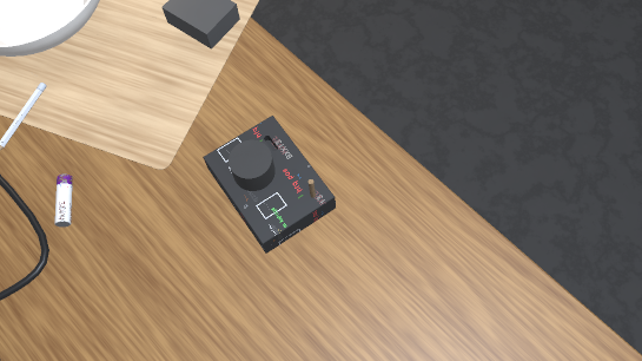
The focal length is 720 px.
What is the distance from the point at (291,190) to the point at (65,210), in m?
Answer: 0.216
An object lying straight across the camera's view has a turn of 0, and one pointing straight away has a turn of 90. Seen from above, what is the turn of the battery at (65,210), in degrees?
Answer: 83
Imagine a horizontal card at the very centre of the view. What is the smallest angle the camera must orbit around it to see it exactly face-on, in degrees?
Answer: 25
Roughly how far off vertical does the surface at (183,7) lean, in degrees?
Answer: 90
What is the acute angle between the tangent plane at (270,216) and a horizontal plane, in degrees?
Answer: 0
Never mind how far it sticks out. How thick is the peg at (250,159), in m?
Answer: 0.040
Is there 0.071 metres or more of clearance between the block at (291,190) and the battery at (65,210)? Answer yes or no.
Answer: Yes.
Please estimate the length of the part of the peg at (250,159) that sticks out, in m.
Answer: 0.027
